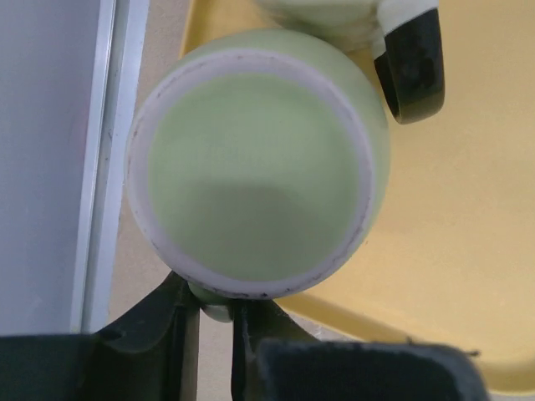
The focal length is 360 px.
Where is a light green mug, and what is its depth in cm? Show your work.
Position in the image: (257, 152)
Edge pixels: (257, 30), (257, 298)
Span in the image = 298 − 30 = 268 px
True span ≈ 6.3 cm
Depth = focal length × true span / span in the image = 360 × 6.3 / 268 = 8.5 cm
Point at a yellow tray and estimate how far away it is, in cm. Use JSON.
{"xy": [464, 275], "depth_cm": 17.2}
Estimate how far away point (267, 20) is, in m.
0.16
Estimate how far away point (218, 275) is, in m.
0.09
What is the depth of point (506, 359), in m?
0.18
